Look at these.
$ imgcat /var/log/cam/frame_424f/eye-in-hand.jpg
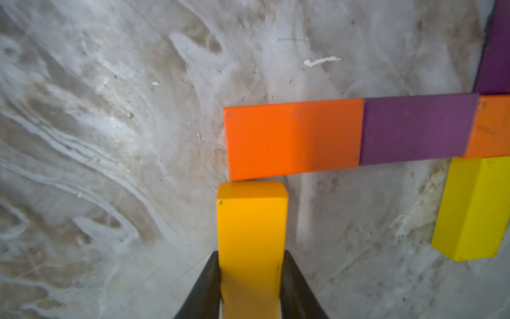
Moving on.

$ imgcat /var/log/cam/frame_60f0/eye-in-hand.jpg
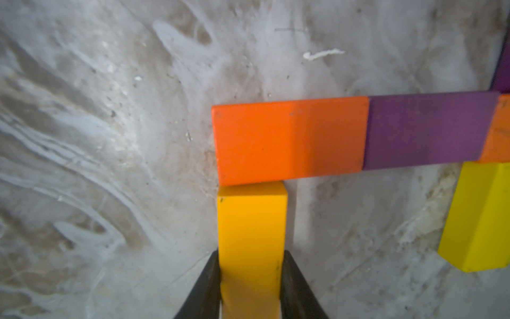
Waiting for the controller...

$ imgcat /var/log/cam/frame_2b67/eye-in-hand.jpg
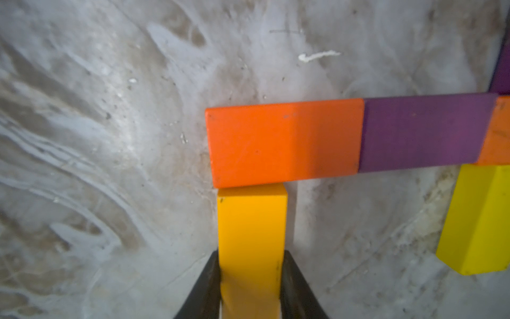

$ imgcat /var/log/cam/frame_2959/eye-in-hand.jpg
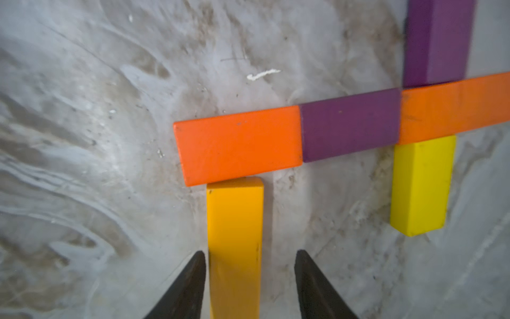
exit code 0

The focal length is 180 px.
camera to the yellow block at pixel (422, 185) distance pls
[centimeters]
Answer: It's 11.2 centimetres away.
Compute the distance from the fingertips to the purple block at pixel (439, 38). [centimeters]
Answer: 14.6 centimetres.
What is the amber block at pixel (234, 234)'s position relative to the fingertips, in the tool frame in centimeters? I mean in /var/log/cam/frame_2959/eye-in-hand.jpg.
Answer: Looks like 1.0 centimetres to the left, 1.2 centimetres up and 0.5 centimetres forward.
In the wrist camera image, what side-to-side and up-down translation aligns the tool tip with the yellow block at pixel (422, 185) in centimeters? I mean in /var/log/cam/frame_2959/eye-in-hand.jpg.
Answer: Roughly 10.7 centimetres to the right and 2.4 centimetres up.
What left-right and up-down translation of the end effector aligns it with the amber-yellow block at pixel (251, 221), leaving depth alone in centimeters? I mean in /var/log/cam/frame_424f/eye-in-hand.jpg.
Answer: Move the gripper 0.1 centimetres to the left and 3.3 centimetres up.
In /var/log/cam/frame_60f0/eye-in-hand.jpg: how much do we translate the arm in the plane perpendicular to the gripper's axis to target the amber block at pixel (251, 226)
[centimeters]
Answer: Needs 0.1 centimetres to the left and 3.0 centimetres up to point at the amber block at pixel (251, 226).
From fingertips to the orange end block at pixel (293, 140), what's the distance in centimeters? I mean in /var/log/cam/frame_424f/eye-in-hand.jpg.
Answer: approx 6.3 centimetres
